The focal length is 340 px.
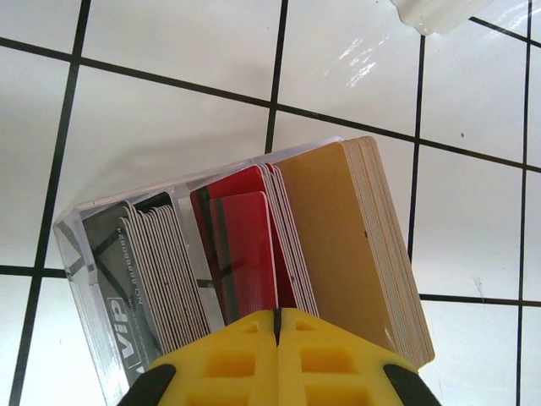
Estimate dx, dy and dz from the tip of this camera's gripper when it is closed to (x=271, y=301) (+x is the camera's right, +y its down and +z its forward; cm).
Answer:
(-0.2, -0.7, 0.3)

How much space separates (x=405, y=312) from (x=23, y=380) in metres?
0.16

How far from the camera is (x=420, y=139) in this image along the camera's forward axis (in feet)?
0.72

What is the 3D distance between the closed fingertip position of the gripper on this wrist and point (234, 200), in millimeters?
42

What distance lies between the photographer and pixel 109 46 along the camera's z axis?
0.531ft

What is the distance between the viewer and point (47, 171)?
15.0 cm

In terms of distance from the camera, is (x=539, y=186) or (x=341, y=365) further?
(x=539, y=186)

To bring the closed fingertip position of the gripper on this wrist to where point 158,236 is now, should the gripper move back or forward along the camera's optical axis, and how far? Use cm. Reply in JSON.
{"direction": "forward", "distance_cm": 1.8}

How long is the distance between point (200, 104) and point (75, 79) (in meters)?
0.06

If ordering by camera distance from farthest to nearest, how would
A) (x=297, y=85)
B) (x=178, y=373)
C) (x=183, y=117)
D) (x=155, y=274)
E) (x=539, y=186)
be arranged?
(x=539, y=186)
(x=297, y=85)
(x=183, y=117)
(x=155, y=274)
(x=178, y=373)

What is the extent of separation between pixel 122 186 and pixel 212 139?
51 millimetres

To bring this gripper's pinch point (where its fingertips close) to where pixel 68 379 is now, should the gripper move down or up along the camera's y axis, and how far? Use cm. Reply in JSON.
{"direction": "down", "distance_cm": 4.3}

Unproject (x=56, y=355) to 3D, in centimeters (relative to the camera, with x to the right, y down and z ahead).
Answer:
(-9.5, 6.6, 14.7)

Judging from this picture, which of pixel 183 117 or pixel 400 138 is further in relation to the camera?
pixel 400 138

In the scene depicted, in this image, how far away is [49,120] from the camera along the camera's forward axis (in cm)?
15.2

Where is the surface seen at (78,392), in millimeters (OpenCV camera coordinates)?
(-86, 83, 149)

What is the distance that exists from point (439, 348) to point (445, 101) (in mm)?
164

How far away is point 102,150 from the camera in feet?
0.52

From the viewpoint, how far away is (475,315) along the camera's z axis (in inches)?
8.83

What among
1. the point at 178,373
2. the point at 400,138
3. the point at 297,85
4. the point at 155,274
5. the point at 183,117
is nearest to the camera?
the point at 178,373

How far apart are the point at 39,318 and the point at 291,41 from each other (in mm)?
191

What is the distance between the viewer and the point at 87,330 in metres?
0.15

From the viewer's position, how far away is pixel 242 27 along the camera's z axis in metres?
0.18

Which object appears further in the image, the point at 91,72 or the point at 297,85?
the point at 297,85

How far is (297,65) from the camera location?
193mm

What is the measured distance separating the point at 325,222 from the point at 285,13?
0.14m

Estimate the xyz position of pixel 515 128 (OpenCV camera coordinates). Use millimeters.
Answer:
(184, -59, 248)
